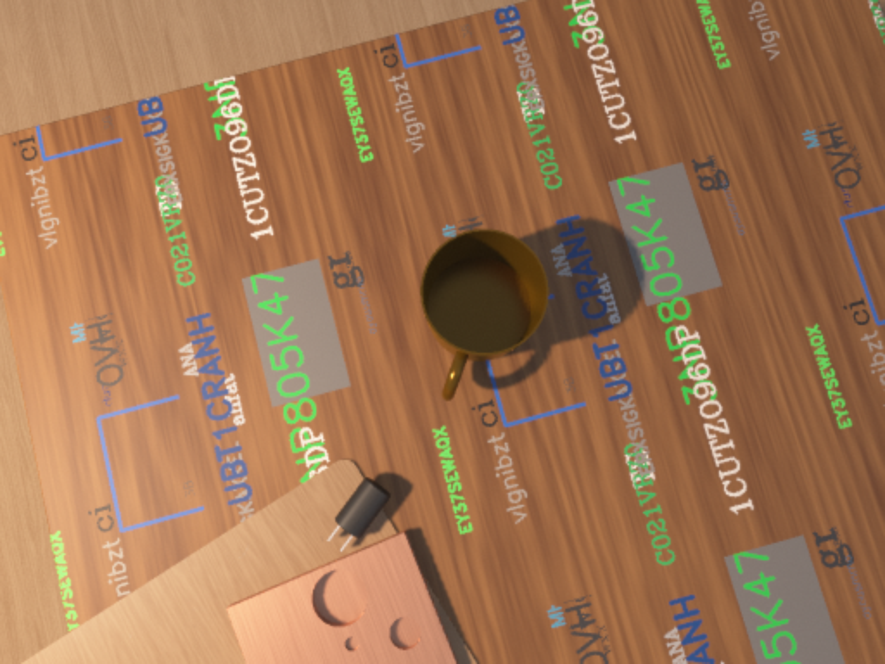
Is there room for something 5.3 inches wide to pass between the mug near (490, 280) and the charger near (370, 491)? no
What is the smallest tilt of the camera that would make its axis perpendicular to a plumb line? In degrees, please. 83
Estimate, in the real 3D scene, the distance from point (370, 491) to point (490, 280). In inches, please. 7.7
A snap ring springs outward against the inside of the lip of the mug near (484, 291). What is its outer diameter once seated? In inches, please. 3.5
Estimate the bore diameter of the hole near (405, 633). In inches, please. 1.0
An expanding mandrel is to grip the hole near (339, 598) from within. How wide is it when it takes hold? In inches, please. 1.7
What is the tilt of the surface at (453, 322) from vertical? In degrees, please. 90
